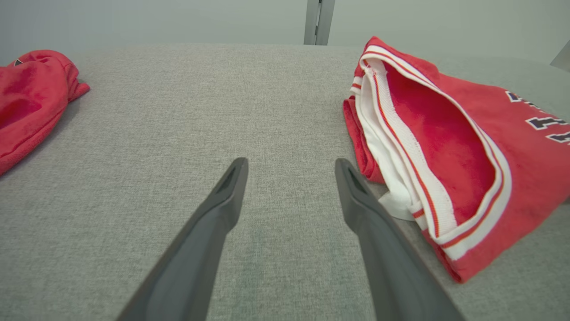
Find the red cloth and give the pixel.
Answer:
(31, 98)

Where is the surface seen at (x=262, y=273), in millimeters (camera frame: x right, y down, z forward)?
(-13, 70, 126)

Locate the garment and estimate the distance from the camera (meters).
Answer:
(445, 147), 0.164 meters

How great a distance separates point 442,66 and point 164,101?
0.398 m

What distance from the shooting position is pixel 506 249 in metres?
0.130

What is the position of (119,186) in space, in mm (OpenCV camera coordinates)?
(-121, 24, 156)

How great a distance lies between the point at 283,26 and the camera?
24.42 inches

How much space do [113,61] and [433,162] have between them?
1.322 feet

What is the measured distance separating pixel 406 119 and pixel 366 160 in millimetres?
50

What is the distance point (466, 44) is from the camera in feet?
2.325

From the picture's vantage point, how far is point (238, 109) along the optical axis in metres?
0.220

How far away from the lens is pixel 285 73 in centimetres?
27.7

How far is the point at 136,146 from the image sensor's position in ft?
0.592

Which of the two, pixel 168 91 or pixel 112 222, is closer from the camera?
pixel 112 222

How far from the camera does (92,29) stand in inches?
21.94

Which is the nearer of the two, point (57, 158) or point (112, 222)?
point (112, 222)

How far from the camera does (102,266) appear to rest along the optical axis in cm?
12.2

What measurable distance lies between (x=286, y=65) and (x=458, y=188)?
0.788 ft

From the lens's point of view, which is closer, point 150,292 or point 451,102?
point 150,292
